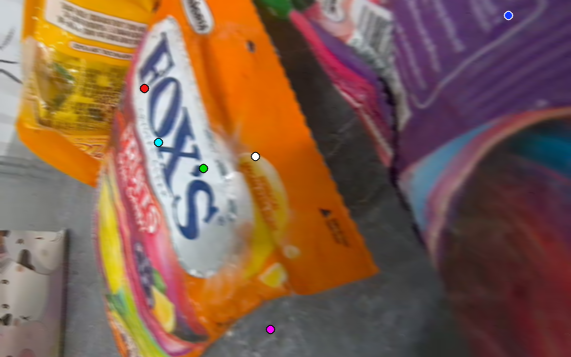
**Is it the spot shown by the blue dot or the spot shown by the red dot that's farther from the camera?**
the spot shown by the red dot

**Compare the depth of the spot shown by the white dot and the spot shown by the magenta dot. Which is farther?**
the spot shown by the magenta dot

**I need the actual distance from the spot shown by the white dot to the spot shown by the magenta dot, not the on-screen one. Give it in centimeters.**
~7.2cm

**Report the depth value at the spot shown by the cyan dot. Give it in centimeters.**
~12.1cm

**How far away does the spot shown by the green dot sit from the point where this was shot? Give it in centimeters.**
~10.7cm

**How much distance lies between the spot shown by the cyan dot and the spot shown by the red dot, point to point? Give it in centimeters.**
~2.1cm

